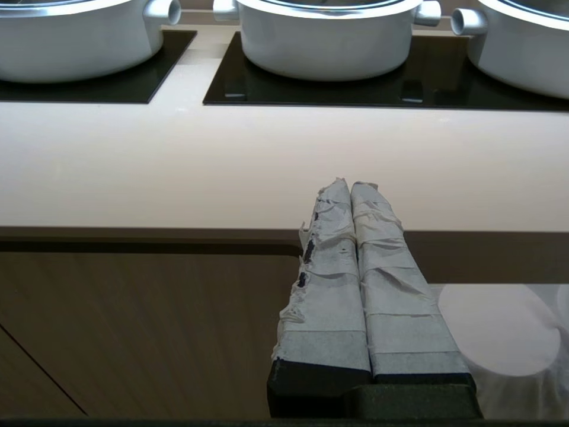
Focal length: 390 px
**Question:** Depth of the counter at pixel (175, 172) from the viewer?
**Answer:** 47.4 centimetres.

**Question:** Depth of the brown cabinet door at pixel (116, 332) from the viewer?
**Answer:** 52.6 centimetres.

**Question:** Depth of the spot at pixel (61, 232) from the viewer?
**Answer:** 41.0 centimetres.

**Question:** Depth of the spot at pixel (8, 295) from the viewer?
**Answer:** 48.2 centimetres.

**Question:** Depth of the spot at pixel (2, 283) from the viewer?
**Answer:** 46.4 centimetres.

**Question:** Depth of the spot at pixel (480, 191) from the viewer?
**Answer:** 43.2 centimetres.

